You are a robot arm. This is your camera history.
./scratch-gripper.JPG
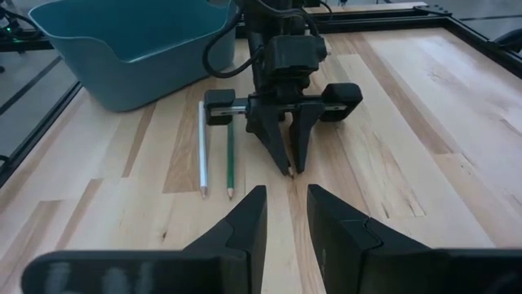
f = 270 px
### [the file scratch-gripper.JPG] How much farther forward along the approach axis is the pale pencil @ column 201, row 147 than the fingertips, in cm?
21.3

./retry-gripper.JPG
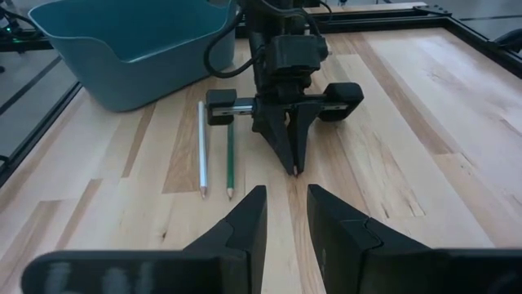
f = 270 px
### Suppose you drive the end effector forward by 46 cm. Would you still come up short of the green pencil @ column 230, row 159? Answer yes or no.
no

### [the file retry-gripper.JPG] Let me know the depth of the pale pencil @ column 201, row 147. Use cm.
33.0

